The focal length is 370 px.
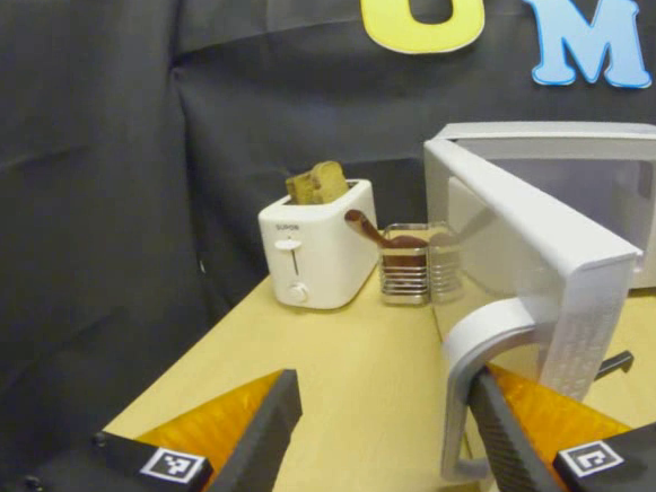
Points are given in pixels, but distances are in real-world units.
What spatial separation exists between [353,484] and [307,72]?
0.90 meters

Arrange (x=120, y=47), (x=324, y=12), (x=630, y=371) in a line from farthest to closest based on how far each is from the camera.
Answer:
(x=324, y=12), (x=120, y=47), (x=630, y=371)

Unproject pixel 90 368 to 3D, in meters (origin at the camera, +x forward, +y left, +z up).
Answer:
(0.653, 0.552, -0.330)

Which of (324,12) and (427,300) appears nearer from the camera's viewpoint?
(427,300)

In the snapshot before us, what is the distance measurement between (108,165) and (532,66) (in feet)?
3.41

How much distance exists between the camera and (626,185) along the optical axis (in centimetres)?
40.5

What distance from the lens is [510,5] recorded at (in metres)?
0.63

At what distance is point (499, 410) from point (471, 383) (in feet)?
0.11

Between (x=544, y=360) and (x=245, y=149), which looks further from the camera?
(x=245, y=149)

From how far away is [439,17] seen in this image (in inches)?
27.39

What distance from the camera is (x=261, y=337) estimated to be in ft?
1.68

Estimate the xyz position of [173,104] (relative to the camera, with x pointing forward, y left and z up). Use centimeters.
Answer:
(81.2, 41.6, 40.1)

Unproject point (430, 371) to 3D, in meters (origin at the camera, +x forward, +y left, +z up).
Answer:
(0.404, -0.119, -0.177)

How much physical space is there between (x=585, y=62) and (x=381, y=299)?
2.747 ft

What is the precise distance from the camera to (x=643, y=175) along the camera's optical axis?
36.0 cm

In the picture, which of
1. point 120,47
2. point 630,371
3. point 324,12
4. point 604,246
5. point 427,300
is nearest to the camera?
point 604,246

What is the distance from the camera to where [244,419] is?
11.0 centimetres

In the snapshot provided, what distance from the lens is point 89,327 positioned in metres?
0.66

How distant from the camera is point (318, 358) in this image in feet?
1.52

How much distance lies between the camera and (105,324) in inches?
27.55

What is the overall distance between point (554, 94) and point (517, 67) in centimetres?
12.4

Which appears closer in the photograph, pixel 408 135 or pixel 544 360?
pixel 544 360

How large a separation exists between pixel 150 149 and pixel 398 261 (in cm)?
65.7
